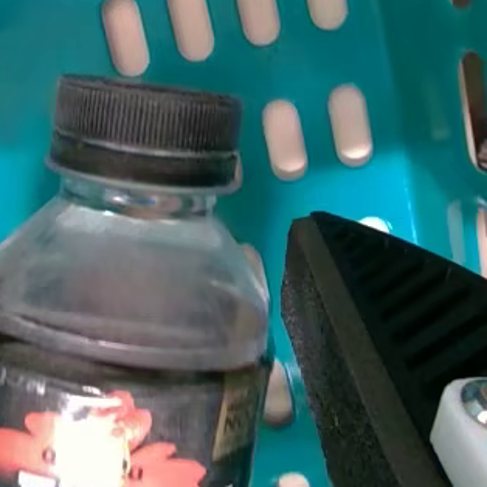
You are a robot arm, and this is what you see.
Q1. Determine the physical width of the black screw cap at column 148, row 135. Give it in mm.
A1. roughly 19 millimeters

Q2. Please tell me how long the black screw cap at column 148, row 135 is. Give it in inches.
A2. roughly 1.5 inches

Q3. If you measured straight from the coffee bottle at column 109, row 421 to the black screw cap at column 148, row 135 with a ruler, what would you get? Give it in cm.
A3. roughly 5.2 centimeters

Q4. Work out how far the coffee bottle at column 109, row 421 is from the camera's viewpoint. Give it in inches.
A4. roughly 4.2 inches

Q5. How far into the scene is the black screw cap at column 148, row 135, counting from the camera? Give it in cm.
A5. roughly 11.4 centimeters

